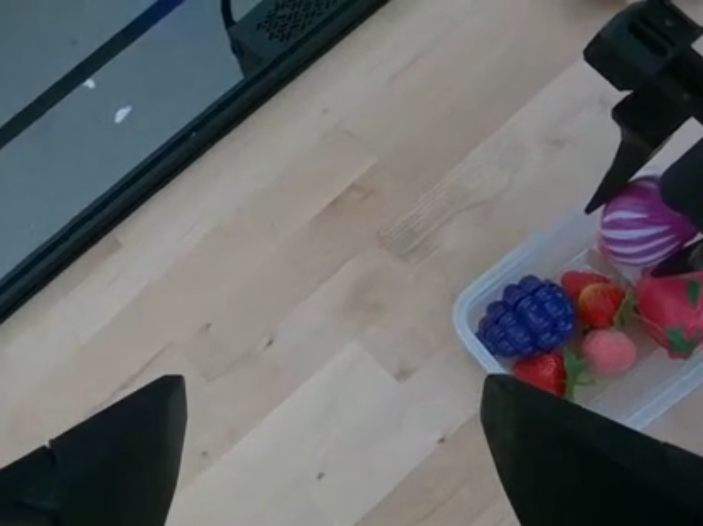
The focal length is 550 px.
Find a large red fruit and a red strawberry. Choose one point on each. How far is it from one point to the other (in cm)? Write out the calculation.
Large red fruit: pixel (680, 300), depth ≈ 32.1 cm
Red strawberry: pixel (601, 297), depth ≈ 33.3 cm
Difference across the image ≈ 4.1 cm
Depth difference = 33.3 − 32.1 = 1.2 cm
Straight-line distance = √(difference across the image² + depth difference²) = √(4.1² + 1.2²) = 4.3 cm
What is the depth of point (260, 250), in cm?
43.1
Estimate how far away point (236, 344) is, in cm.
41.0
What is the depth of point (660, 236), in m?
0.30
